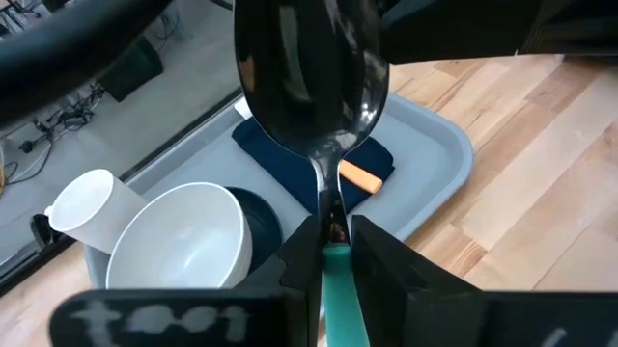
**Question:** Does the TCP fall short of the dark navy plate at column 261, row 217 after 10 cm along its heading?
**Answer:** yes

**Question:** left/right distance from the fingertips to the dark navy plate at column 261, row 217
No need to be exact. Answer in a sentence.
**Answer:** The off-center distance of the dark navy plate at column 261, row 217 from the gripper centerline is 7 cm left.

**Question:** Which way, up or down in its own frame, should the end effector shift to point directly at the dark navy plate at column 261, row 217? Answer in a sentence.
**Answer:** For pointing at the dark navy plate at column 261, row 217, the required vertical shift in the end effector's frame is down.

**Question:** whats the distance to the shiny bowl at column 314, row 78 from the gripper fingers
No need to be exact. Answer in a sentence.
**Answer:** The shiny bowl at column 314, row 78 lies roughly 5 cm from the fingertips.

